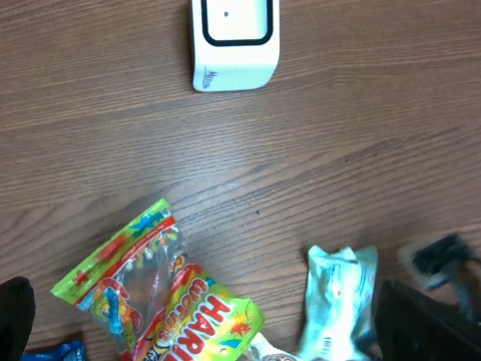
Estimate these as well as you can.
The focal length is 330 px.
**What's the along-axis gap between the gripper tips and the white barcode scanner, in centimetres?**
Approx. 28.8 cm.

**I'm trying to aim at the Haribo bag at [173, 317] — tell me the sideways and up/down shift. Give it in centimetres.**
Left: 2.4 cm, then down: 16.8 cm.

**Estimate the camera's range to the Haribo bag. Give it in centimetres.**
Approx. 29.4 cm.

